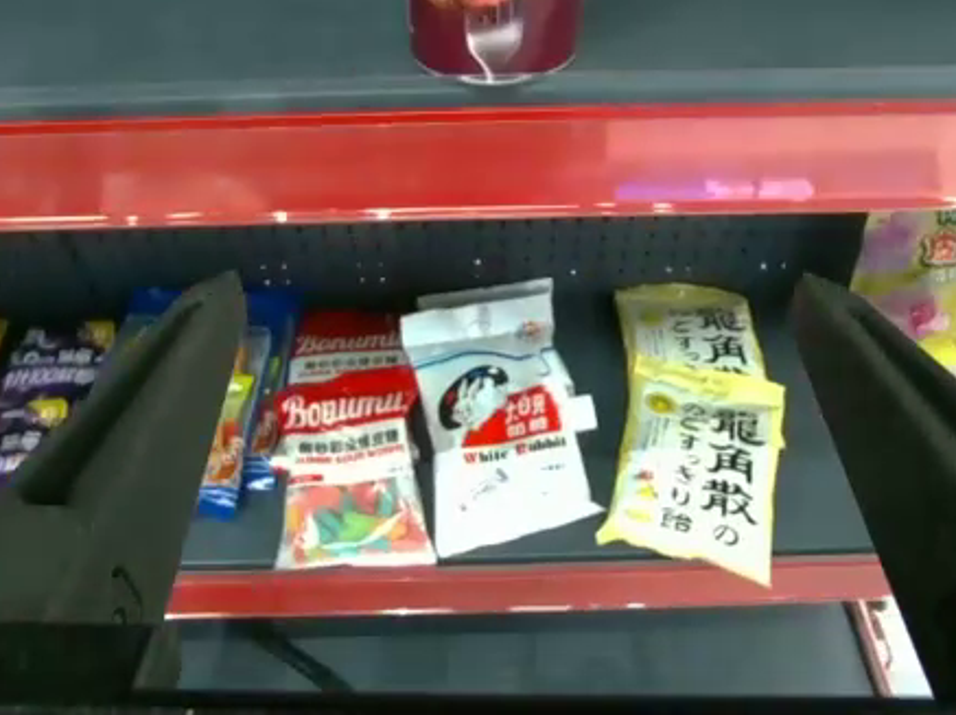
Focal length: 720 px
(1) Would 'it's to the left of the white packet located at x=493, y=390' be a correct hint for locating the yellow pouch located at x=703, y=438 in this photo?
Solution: No.
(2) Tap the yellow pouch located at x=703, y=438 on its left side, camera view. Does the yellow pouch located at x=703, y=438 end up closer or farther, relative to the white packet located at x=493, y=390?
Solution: Farther.
